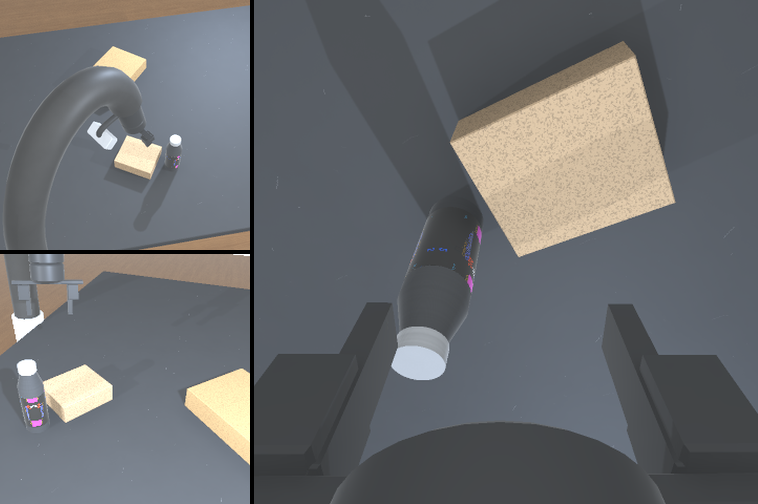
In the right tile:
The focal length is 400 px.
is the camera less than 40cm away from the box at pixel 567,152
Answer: Yes
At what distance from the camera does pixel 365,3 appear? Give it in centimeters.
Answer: Around 23cm
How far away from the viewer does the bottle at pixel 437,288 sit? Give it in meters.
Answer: Around 0.23m
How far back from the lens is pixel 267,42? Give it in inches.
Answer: Around 10in
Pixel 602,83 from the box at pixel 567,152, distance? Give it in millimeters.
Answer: Around 43mm
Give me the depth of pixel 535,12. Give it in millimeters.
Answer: Around 230mm
